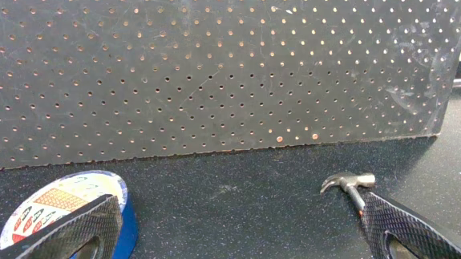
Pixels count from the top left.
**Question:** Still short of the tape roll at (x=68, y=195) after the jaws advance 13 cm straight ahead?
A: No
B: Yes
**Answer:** A

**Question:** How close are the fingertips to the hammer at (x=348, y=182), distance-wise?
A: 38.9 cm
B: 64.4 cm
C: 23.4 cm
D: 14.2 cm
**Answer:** C

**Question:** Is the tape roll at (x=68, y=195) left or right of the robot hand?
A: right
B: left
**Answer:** B

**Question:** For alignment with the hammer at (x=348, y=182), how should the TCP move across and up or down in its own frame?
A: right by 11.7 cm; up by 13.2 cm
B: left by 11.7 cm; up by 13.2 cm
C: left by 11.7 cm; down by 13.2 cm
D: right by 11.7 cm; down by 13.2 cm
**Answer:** D

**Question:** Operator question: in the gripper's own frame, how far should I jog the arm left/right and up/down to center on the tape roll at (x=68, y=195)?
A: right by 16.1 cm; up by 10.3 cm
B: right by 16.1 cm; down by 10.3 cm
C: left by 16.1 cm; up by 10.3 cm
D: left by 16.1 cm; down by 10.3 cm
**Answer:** D

